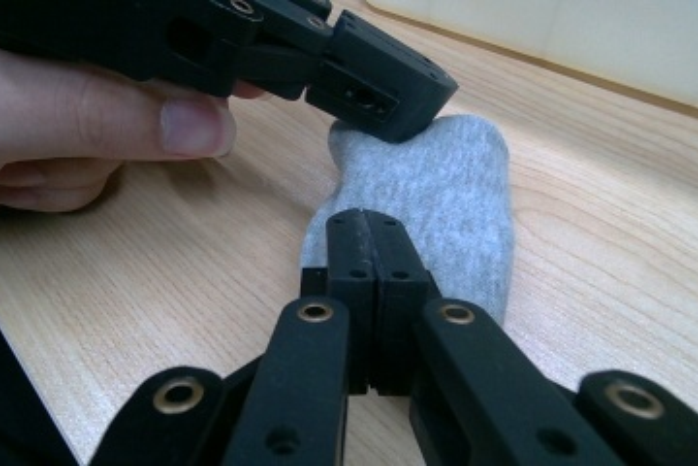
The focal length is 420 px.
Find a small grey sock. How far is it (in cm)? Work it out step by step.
Pixel: (429, 179)
Opposite edges: (340, 183), (511, 225)
Size in pixels = sqrt((511 - 340)**2 + (225 - 183)**2) = 176 px
True size ~ 4.2 cm
Depth = focal length * true size / size in pixels = 420 * 4.2 / 176 = 10.0 cm
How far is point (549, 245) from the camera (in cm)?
12.9
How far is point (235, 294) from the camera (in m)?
0.129
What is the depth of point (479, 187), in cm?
9.8
